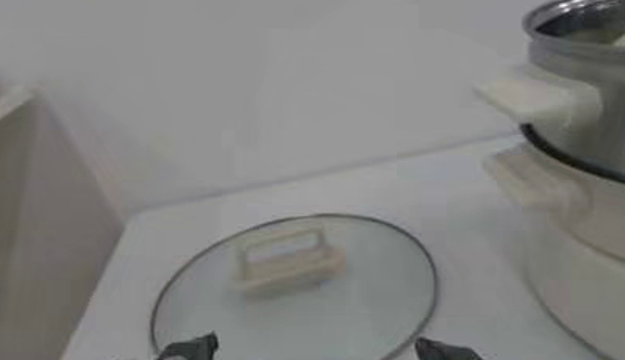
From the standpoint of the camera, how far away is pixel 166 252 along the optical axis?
615 mm

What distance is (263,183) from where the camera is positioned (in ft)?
2.443

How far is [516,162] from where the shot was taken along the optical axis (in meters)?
0.370

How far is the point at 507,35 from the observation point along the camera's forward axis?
2.253ft

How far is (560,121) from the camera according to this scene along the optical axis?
298mm

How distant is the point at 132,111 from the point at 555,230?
539 mm

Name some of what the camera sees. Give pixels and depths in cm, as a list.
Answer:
- cover (296,298): 48.5 cm

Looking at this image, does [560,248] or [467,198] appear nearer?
[560,248]

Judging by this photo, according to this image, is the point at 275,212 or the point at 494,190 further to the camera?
the point at 275,212

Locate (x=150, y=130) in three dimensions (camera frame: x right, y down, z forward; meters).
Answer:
(-0.221, -0.066, 0.701)

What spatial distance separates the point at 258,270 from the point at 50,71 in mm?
406

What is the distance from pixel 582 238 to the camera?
0.342 metres

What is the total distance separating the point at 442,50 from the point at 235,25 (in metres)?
0.270

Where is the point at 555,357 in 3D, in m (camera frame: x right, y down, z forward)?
(0.178, 0.130, 0.371)

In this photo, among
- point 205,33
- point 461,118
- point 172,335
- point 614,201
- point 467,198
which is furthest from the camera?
point 461,118

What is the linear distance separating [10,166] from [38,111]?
0.310 feet

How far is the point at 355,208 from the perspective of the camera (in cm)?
63.1

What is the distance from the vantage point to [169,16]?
0.645 metres
